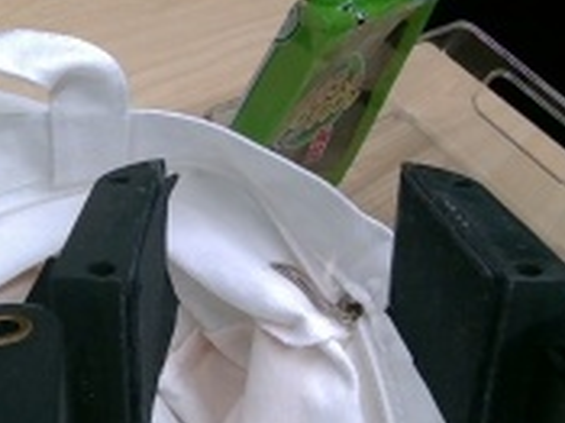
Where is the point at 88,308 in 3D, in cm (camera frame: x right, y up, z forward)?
(-2.1, -1.1, 7.6)

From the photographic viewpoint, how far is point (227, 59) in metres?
0.452

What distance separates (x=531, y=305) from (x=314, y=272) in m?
0.165

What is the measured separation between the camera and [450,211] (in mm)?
95

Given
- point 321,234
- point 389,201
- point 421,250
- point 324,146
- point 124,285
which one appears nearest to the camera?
point 124,285

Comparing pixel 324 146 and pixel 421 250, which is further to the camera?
pixel 324 146

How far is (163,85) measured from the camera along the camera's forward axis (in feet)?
1.328

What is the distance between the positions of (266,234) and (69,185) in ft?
0.222

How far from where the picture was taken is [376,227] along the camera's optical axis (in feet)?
0.738

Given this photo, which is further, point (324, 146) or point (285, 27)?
point (324, 146)

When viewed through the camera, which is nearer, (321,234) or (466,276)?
(466,276)

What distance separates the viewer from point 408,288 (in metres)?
0.106

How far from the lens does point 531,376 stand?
3.25 inches

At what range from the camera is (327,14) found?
0.239 m

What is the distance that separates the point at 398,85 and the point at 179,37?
0.571ft

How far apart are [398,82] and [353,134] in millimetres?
202

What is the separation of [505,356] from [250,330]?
168mm

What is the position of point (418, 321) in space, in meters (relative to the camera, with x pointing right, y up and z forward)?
(0.019, -0.016, 0.103)

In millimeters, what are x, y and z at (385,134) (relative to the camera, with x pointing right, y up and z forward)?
(68, 52, 475)

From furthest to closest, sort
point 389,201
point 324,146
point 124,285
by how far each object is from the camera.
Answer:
1. point 389,201
2. point 324,146
3. point 124,285

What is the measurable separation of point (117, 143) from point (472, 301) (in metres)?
0.153

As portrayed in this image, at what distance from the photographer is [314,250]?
0.239 meters

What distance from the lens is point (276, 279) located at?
0.234 metres
